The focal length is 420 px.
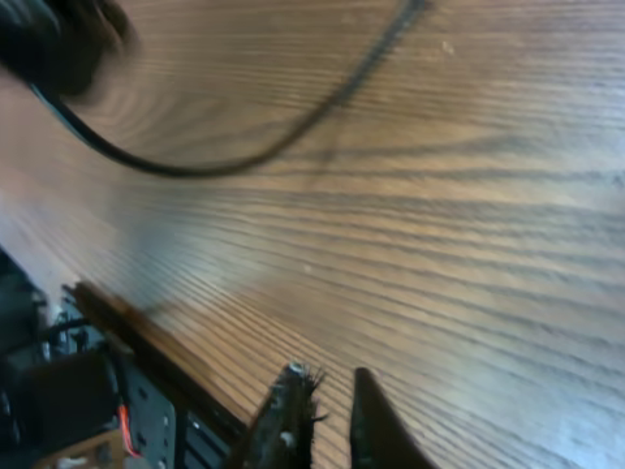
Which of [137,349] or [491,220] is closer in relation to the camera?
[491,220]

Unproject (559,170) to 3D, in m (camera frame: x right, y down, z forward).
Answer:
(0.085, -0.022, 0.140)

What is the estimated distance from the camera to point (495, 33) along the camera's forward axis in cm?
14.9

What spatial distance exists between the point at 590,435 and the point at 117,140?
0.384 m

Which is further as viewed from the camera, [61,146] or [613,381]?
[61,146]

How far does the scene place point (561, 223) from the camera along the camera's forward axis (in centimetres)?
14.1

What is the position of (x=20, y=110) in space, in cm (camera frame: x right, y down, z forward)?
(-37.6, -16.0, 56.3)

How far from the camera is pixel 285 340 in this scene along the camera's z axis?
24.8cm

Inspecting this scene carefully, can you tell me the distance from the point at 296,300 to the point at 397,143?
10.5cm

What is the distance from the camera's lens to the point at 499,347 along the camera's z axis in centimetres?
16.0

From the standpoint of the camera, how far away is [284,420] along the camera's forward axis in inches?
2.69

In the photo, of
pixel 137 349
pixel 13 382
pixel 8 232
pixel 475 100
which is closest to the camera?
pixel 475 100

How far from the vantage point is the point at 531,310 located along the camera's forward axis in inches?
5.92

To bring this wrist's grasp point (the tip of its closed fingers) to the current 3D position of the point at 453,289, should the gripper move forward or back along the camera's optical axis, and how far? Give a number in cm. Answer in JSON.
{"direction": "forward", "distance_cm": 7.7}

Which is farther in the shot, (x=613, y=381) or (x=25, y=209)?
(x=25, y=209)

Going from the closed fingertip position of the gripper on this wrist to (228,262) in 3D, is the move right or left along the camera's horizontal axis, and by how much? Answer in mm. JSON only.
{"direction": "left", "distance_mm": 59}

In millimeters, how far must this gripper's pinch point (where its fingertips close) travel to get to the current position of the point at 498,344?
94

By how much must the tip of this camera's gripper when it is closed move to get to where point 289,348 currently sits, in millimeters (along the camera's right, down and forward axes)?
(-18, 32, 151)

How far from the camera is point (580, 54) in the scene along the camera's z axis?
132 mm

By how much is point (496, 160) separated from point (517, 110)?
0.019m

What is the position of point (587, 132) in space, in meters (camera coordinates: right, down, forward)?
(0.091, -0.034, 0.133)

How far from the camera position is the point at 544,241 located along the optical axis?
0.476 feet

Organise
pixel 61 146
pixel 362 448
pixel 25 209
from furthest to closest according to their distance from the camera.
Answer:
pixel 25 209 > pixel 61 146 > pixel 362 448

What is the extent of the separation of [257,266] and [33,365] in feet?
0.643

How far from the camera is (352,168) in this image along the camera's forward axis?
20.1 centimetres

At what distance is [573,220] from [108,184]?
14.97 inches

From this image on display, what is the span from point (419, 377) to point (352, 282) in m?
0.054
